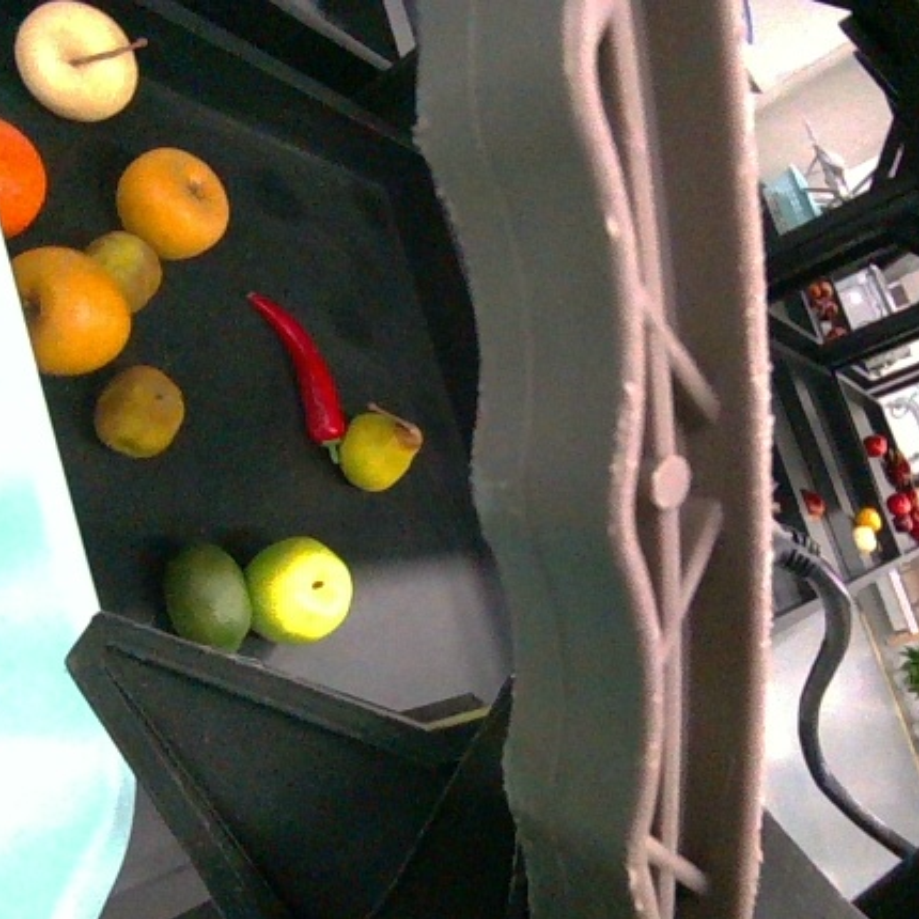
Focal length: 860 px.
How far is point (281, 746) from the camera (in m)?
0.116
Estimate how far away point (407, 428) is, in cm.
74.8
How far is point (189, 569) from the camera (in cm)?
54.9
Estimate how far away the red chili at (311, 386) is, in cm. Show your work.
Real size ≈ 13.0 cm
Edges: (276, 305), (337, 444)
Apparent size = √((337 − 276)² + (444 − 305)²) = 152 px
Depth = focal length × real size / apparent size = 860 × 13.0 / 152 = 73.6 cm
